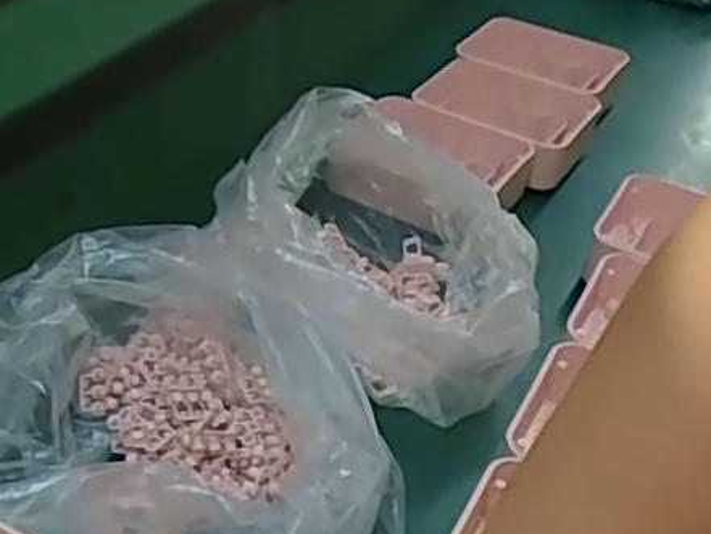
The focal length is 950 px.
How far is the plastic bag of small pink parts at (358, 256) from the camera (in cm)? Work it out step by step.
Opposite edges: (278, 121), (512, 381)
Physical size: about 21.3 cm
Apparent size = sqrt((512 - 278)^2 + (381 - 121)^2) = 350 px
Distance from the camera = focal length * physical size / apparent size = 950 * 21.3 / 350 = 57.8 cm
